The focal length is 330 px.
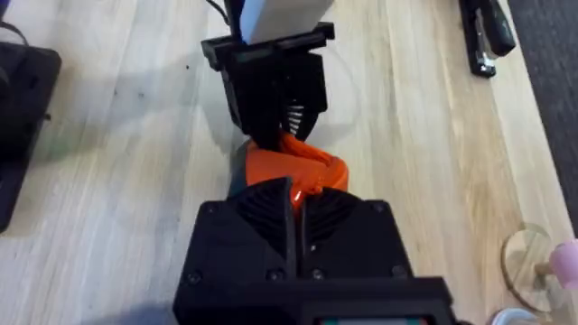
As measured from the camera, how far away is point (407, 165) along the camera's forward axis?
17.50 inches

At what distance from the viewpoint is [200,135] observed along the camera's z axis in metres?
0.385

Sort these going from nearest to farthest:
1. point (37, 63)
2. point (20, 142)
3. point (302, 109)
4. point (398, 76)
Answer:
point (302, 109) < point (20, 142) < point (37, 63) < point (398, 76)

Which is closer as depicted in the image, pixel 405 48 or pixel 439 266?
pixel 439 266

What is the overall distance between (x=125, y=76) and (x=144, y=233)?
187 millimetres

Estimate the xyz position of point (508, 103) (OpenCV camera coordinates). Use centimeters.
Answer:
(35.3, -8.9, 54.0)

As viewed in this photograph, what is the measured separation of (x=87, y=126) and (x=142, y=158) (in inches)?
2.67

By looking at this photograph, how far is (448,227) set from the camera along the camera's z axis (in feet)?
1.400

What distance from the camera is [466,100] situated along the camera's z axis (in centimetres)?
51.6

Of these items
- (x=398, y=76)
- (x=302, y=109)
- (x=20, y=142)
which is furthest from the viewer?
(x=398, y=76)

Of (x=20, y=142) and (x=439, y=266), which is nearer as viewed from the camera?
(x=20, y=142)

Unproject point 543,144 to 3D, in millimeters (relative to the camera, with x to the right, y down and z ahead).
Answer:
(398, -20, 525)

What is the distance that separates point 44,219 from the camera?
316mm

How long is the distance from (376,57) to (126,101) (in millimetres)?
350

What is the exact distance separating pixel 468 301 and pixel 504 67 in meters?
0.403

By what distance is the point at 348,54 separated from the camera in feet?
1.601

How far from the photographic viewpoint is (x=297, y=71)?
269 millimetres

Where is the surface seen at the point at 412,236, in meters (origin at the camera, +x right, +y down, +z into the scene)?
(0.147, 0.097, 0.408)

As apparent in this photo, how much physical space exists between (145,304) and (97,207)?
10.8 centimetres

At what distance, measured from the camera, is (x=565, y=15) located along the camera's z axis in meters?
2.233

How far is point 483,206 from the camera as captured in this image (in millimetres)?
453

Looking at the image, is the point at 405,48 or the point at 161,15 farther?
the point at 405,48

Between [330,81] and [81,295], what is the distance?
374 mm
